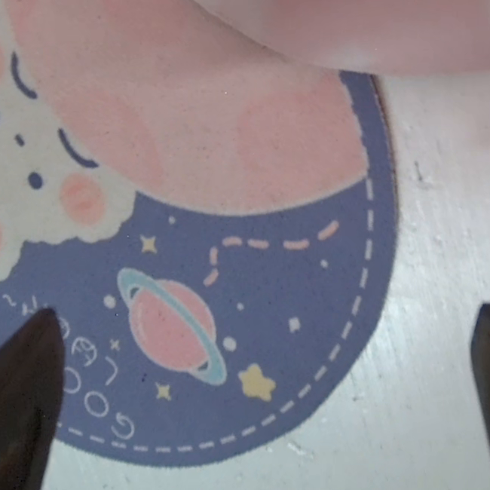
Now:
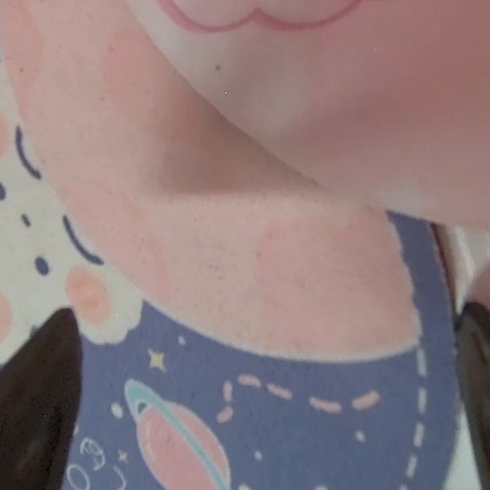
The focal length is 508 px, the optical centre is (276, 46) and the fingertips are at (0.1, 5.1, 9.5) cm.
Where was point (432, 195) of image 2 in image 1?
[371, 54]
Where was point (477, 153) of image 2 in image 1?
[401, 19]
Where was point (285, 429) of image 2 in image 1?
[263, 276]
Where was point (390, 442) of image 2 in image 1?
[347, 261]
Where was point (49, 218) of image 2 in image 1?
[44, 134]
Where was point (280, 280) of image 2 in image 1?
[258, 147]
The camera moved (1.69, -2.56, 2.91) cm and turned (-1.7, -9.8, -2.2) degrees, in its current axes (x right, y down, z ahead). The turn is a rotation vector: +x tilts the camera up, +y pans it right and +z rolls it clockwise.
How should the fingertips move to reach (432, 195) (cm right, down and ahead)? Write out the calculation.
Same point in image 1: (371, 54)
Lens distortion: small
Without the rotation = (371, 54) rotated by (1.7, 9.8, 2.2) degrees = (465, 44)
Parallax in y = 44 - 195 = -151 px
Pixels from centre = 44 - 46 = -2 px
Depth = (focal length * move down - pixels from centre * move ahead) / parallax = (508 * (-2.56) - (-2) * 2.91) / (-151) = (-1300.48 - (-5.82)) / (-151) = -1294.66 / (-151) = 8.6 cm
Right of the camera ≈ 2.6 cm
Down from the camera ≈ 2.3 cm
From the fingertips = (right, down, depth) - fingertips = (2.6, 2.3, 8.6) - (0.1, 5.1, 9.5) = (2.5, -2.8, -0.9) cm
Between the fingers? no
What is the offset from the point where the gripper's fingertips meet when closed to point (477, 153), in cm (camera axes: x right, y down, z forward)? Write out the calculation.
Same point in image 1: (401, 19)
Lens distortion: small
Without the rotation = (401, 19) rotated by (1.7, 9.8, 2.2) degrees = (500, 9)
Parallax in y = 9 - 153 = -144 px
Pixels from centre = 9 - 46 = -37 px
Depth = (focal length * move down - pixels from centre * move ahead) / parallax = (508 * (-2.56) - (-37) * 2.91) / (-144) = (-1300.48 - (-107.67)) / (-144) = -1192.81 / (-144) = 8.3 cm
Right of the camera = (x - centre x) * depth / focal length = (477 - 276) * 8.3 / 508 = 3.3 cm
Down from the camera = (y - centre y) * depth / focal length = (153 - 46) * 8.3 / 508 = 1.7 cm
From the fingertips = (right, down, depth) - fingertips = (3.3, 1.7, 8.3) - (0.1, 5.1, 9.5) = (3.2, -3.4, -1.2) cm
Between the fingers? no
